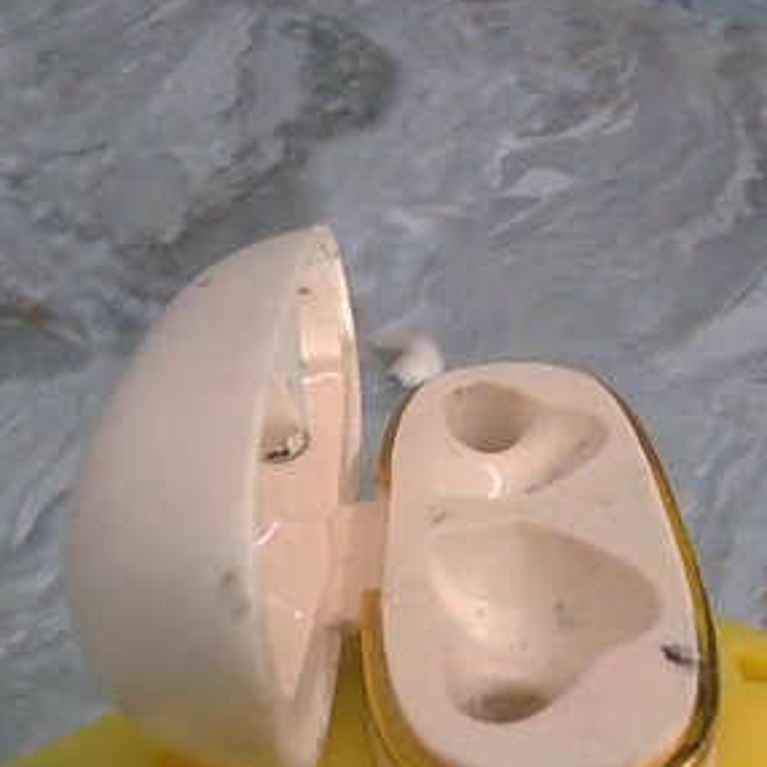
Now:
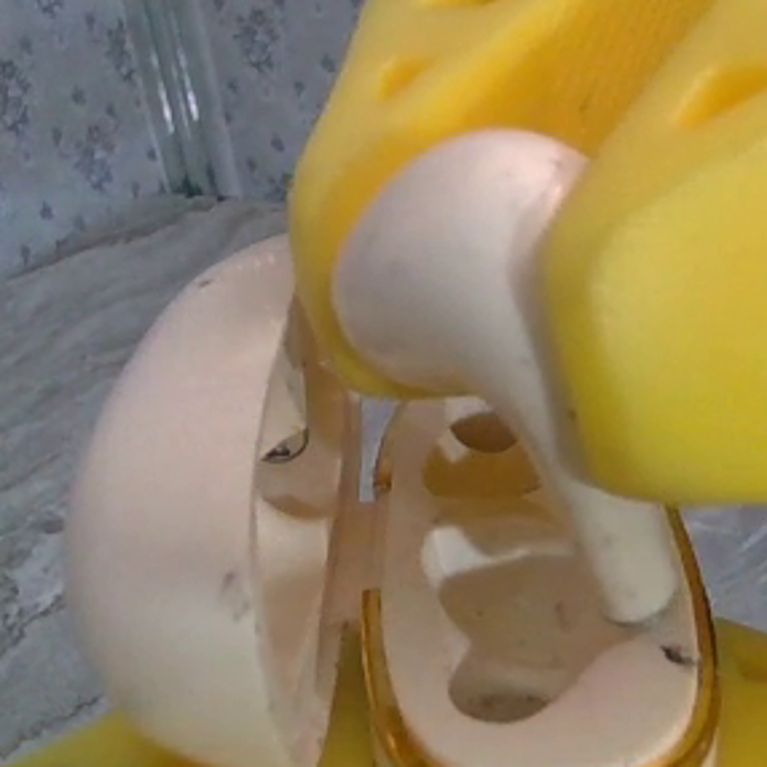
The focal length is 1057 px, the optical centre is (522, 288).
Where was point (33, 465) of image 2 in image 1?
out of view
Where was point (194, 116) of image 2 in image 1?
out of view
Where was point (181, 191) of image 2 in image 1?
out of view
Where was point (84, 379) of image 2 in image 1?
out of view
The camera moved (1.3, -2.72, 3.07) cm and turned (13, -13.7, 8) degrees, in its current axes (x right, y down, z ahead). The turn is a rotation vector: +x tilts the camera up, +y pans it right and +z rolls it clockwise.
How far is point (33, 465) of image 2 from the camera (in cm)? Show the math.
Match in image 1: out of view, so can't triangulate
Estimated depth ≈ 47.8 cm
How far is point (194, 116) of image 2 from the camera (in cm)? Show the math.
Match in image 1: out of view, so can't triangulate
Estimated depth ≈ 83.0 cm
